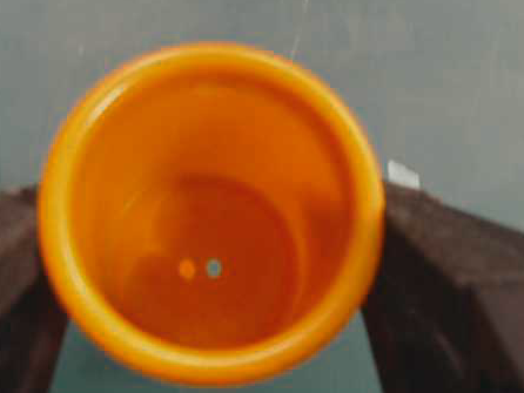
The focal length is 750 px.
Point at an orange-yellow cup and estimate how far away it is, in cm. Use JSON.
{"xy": [213, 198], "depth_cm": 15.7}
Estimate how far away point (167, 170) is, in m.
0.154
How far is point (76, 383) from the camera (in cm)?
23.7
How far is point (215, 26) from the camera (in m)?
0.310
